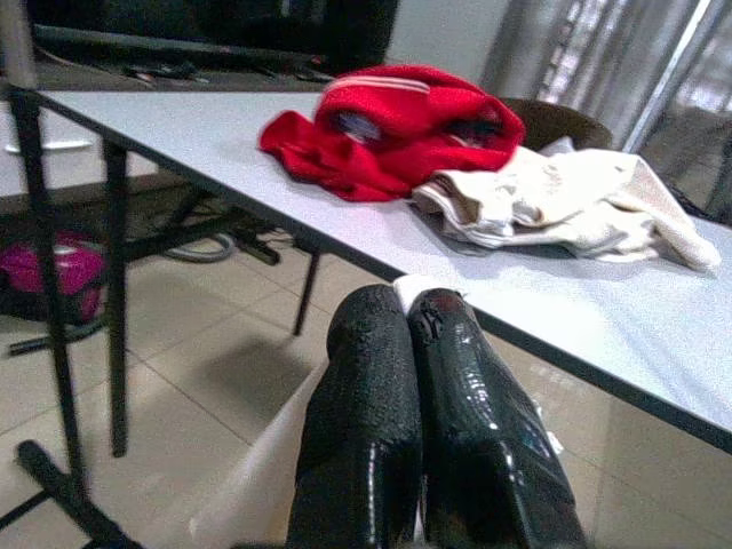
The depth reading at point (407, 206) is 52.6 centimeters.
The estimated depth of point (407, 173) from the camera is 52.1 centimeters.
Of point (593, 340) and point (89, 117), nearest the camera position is point (593, 340).
